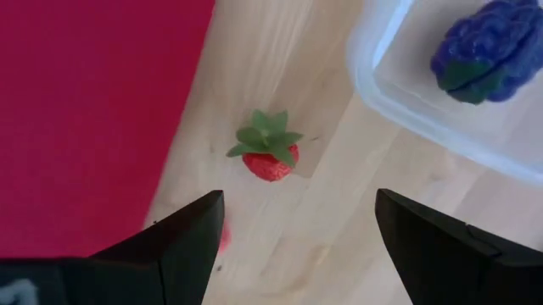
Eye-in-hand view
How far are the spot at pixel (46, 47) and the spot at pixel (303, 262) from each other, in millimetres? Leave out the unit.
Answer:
224
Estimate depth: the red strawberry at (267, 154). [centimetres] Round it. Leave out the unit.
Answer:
15
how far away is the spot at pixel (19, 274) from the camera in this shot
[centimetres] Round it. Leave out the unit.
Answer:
3
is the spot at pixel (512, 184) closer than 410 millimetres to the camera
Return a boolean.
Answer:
True
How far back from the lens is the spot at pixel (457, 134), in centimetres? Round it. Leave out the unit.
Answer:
20
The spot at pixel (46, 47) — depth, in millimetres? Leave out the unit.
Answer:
129
